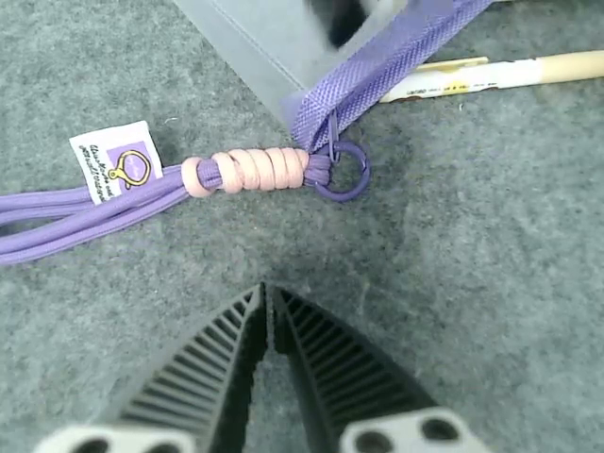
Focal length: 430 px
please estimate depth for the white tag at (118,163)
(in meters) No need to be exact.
Approximately 0.16 m.
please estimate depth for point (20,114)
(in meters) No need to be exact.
Approximately 0.18 m.
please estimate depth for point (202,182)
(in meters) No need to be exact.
Approximately 0.15 m.
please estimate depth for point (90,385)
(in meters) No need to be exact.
Approximately 0.15 m.
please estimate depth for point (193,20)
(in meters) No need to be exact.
Approximately 0.19 m.
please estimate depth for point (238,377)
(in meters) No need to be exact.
Approximately 0.09 m.
